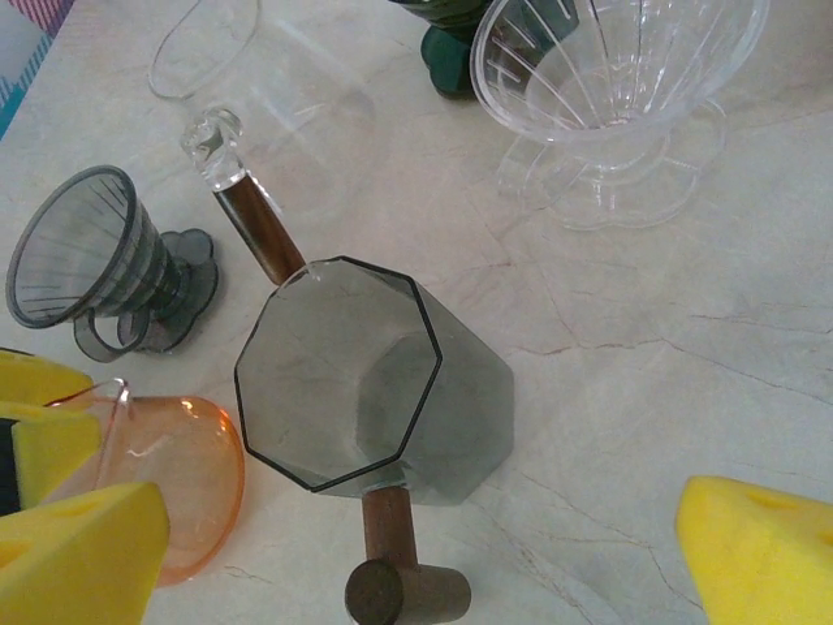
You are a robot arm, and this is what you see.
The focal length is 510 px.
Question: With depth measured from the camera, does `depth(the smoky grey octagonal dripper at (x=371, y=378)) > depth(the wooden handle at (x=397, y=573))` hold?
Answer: yes

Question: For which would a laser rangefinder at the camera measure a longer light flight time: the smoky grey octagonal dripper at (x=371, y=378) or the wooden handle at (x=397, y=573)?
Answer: the smoky grey octagonal dripper

